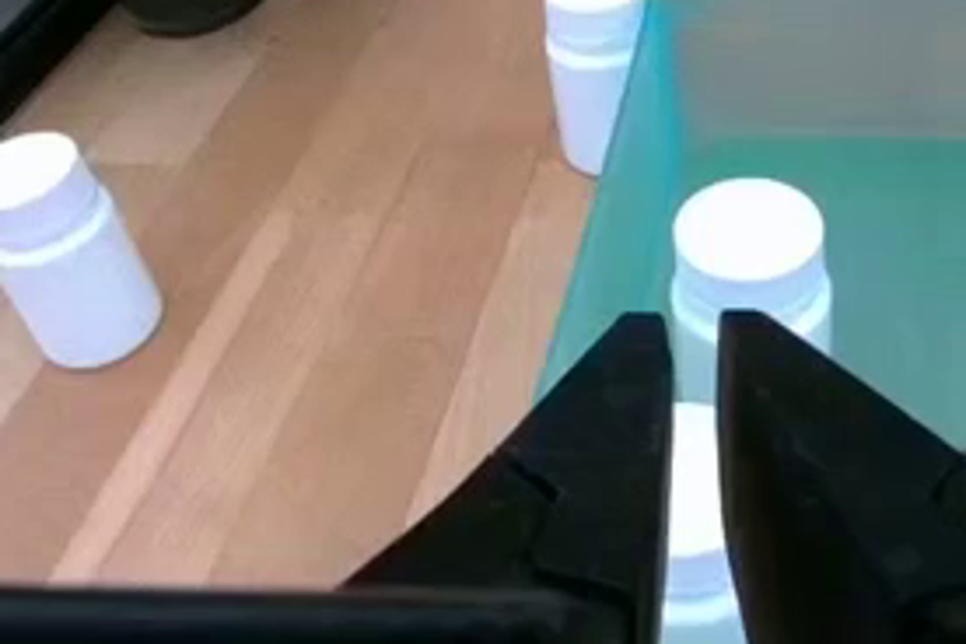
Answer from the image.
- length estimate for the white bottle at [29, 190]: 3.1 inches
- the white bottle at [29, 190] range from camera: 13.2 inches
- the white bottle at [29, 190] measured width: 1.5 inches
